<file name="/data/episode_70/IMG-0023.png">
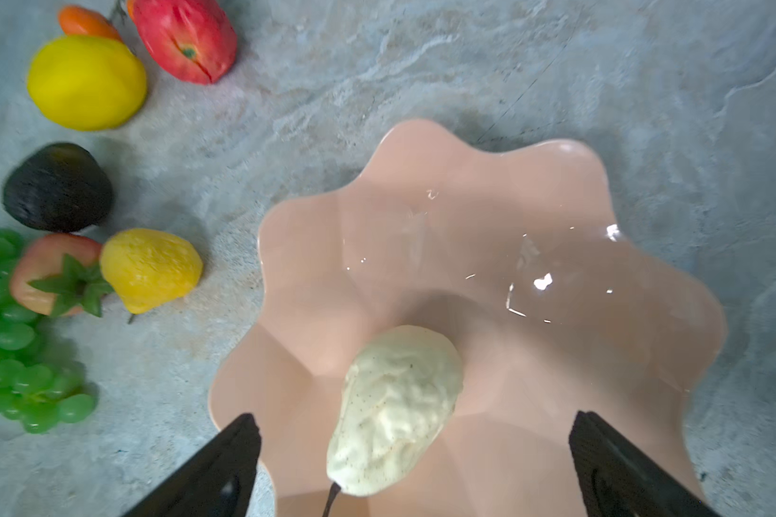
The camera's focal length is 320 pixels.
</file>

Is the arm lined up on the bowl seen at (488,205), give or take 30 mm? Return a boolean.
false
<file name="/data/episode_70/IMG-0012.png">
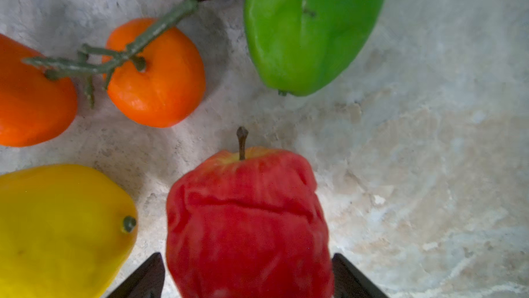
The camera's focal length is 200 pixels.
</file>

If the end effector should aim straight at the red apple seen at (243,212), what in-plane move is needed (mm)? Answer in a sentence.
To aim the arm at the red apple seen at (243,212), jog it 0 mm left and 45 mm up.
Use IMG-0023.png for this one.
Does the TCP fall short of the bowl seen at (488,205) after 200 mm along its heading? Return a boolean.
false
